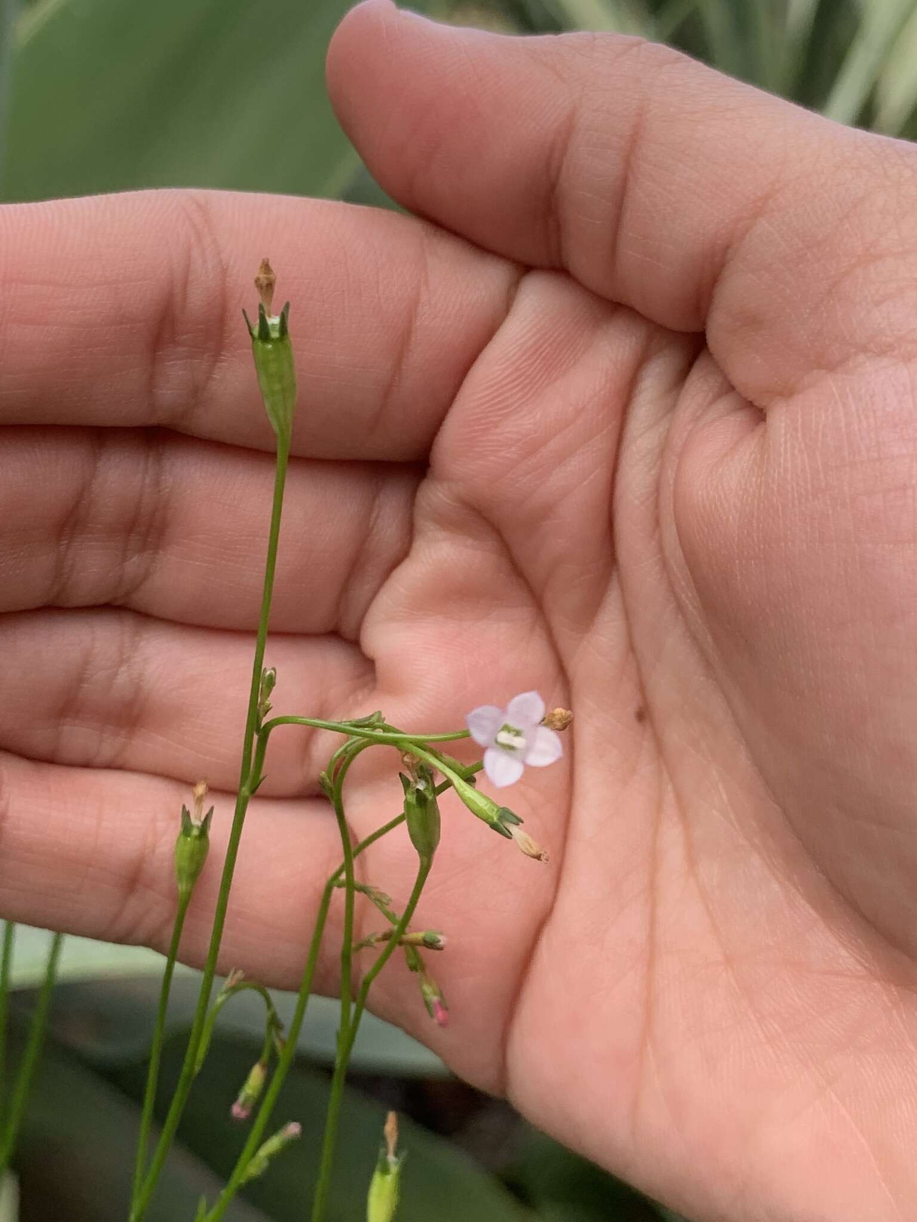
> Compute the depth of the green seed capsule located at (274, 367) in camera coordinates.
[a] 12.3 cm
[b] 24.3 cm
[a] 12.3 cm
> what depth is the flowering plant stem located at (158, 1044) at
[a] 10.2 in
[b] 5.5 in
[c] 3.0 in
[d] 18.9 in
[b] 5.5 in
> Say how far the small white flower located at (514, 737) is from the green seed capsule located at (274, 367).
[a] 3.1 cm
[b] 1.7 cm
[a] 3.1 cm
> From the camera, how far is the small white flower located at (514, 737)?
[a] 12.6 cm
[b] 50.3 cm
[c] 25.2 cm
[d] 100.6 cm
[a] 12.6 cm
